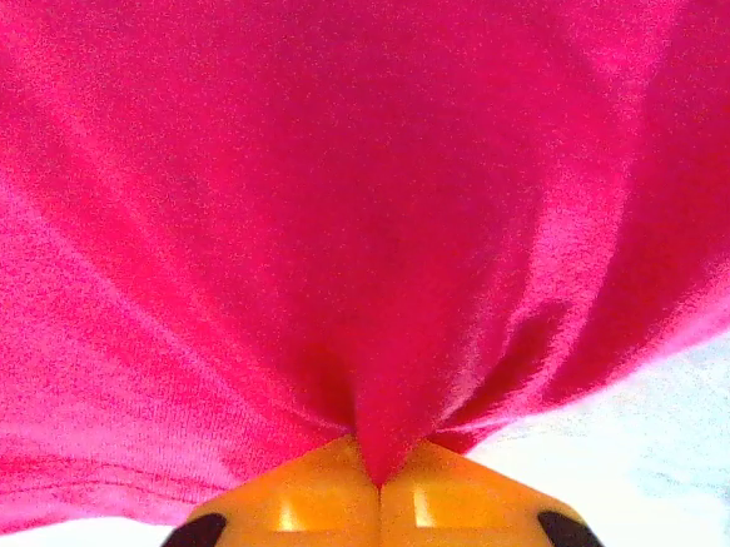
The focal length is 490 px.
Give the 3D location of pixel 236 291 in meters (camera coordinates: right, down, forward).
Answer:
(-0.021, 0.003, 0.082)

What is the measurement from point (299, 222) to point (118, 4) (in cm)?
3.7

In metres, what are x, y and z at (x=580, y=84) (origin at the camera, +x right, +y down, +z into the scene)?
(0.028, -0.025, 0.064)

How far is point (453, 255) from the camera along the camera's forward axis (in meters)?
0.074

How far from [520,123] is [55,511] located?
12.3 cm

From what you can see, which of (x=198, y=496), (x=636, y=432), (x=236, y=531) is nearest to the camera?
(x=236, y=531)

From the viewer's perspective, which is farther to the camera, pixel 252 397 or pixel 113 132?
pixel 252 397

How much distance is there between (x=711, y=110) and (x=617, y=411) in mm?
49

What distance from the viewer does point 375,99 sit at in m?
0.068

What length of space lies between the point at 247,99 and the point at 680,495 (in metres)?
0.104

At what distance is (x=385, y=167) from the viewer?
0.072 meters

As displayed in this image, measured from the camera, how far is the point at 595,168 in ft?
0.225

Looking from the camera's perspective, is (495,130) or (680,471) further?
(680,471)

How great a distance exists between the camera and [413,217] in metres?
0.074

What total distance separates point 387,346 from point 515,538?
0.113 ft

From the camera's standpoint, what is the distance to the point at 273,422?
3.73 inches

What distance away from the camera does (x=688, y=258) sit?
0.070 meters

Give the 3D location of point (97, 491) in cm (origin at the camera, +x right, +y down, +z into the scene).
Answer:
(-5.8, 4.8, 10.7)

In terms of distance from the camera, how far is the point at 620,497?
94mm

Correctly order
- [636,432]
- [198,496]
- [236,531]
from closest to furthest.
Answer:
[236,531] < [636,432] < [198,496]

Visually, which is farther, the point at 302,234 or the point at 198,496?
the point at 198,496

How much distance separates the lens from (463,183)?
0.231ft

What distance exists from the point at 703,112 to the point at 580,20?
0.020m
